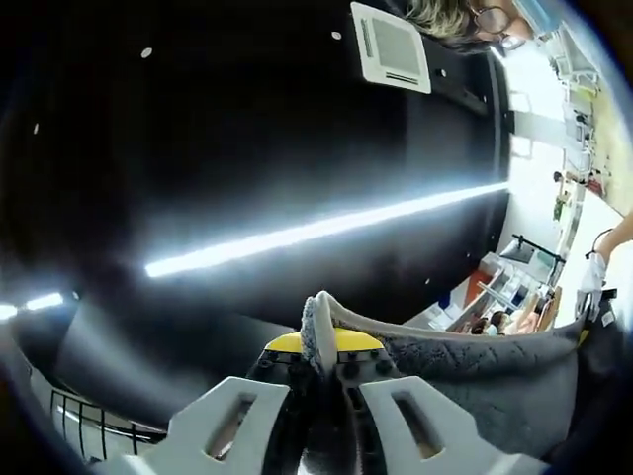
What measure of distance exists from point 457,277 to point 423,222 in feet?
6.679

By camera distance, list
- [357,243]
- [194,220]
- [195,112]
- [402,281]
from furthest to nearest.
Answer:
[402,281] → [357,243] → [194,220] → [195,112]

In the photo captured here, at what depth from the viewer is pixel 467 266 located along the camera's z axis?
367.9 centimetres

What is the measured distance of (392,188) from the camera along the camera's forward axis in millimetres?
2108

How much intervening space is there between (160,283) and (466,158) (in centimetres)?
418.2

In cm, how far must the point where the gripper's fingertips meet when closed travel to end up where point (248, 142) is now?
158.5

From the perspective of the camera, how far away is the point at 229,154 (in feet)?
4.530

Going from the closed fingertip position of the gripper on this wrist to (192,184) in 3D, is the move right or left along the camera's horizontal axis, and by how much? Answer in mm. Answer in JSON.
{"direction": "left", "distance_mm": 970}

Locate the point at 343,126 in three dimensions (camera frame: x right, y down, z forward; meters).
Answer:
(0.203, -0.975, 1.643)

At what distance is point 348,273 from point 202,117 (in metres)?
2.128

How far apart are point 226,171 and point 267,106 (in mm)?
592

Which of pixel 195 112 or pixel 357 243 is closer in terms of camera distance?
pixel 195 112

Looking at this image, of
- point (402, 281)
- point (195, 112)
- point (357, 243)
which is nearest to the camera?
point (195, 112)

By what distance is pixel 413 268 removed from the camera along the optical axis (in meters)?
2.842

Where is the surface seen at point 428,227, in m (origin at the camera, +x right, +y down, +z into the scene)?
(1.537, -0.147, 2.688)

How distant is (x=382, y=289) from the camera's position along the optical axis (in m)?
2.707

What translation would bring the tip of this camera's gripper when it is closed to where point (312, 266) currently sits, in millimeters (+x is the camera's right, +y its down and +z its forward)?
(-84, 247, 1999)

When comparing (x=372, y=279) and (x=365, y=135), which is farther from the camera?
(x=372, y=279)

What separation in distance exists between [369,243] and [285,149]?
1379 mm

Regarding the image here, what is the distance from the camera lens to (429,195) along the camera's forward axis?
2.404m

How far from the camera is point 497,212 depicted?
3655 millimetres

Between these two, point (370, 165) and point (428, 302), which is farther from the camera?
point (428, 302)

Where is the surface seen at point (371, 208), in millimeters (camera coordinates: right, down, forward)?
(518, -297, 2075)

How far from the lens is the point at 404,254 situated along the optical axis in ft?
8.684

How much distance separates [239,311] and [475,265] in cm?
483.6

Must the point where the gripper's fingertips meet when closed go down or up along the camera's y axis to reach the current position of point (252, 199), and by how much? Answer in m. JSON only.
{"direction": "up", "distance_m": 0.354}

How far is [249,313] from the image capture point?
2005mm
